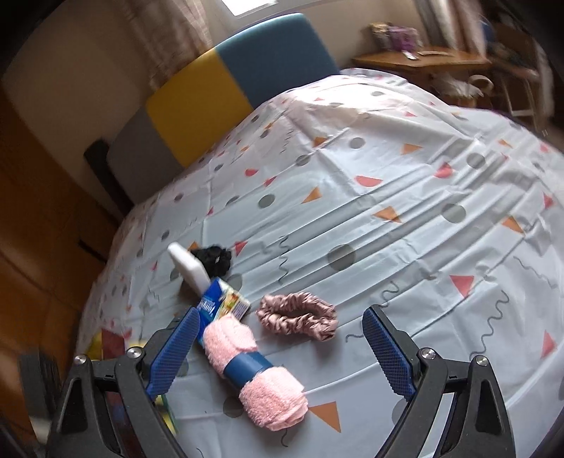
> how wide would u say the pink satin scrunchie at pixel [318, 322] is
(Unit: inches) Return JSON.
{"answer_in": 1.5}
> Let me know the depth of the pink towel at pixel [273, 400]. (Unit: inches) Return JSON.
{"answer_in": 5.3}
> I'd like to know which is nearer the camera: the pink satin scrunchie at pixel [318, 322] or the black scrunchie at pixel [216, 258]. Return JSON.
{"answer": "pink satin scrunchie"}
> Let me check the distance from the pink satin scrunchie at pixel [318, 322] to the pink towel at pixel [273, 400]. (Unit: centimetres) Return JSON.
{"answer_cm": 7.6}
